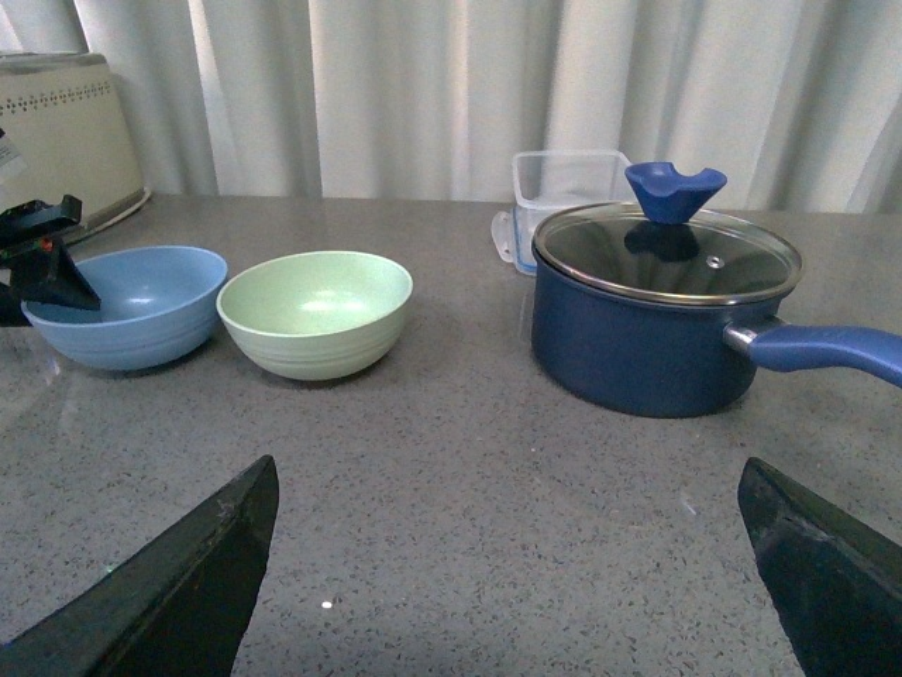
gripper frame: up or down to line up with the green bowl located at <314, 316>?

down

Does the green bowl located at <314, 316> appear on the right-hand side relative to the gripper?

No

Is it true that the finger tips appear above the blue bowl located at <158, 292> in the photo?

No

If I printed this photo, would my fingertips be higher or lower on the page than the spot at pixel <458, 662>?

Higher

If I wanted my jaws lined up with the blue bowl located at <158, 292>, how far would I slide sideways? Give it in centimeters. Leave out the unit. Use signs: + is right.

-25.2

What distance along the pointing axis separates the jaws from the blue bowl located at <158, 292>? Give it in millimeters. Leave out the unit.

346

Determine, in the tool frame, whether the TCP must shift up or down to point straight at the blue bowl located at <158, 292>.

down

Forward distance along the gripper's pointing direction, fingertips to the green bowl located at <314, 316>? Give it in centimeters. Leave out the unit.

32.5

